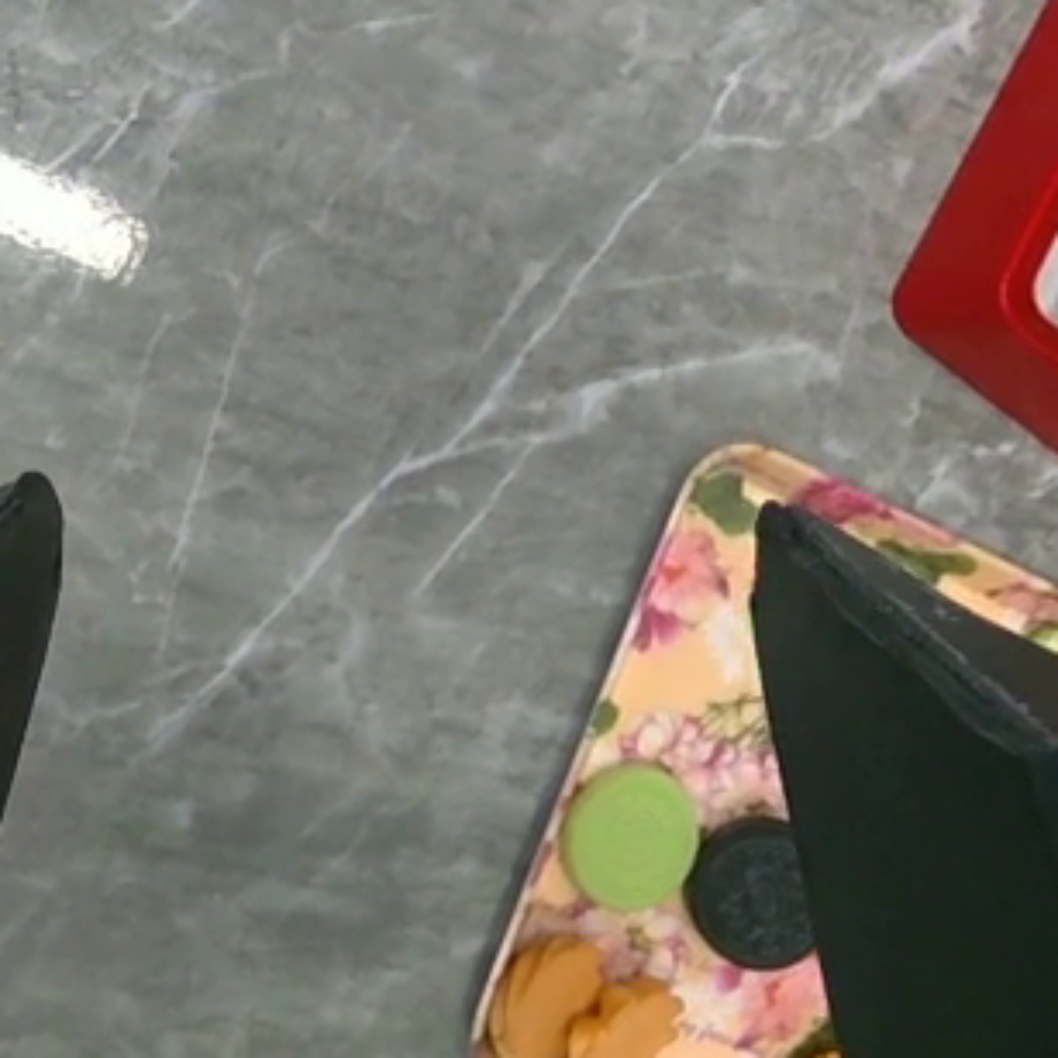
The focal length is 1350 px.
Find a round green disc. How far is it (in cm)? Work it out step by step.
Pixel: (635, 818)
Opposite edges: (630, 763), (630, 911)
Apparent size = 911 - 763 = 148 px
Physical size: about 4.5 cm
Depth = focal length * physical size / apparent size = 1350 * 4.5 / 148 = 41.0 cm
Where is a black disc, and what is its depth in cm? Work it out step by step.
Pixel: (742, 890)
Opposite edges: (731, 824), (760, 969)
Apparent size = sqrt((760 - 731)^2 + (969 - 824)^2) = 148 px
Physical size: about 4.5 cm
Depth = focal length * physical size / apparent size = 1350 * 4.5 / 148 = 41.0 cm
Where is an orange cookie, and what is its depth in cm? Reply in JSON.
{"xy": [549, 983], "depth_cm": 38.9}
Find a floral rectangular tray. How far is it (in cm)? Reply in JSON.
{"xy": [680, 708], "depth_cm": 42.6}
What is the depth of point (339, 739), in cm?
39.4
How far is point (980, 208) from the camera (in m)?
0.44
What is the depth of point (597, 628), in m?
0.42
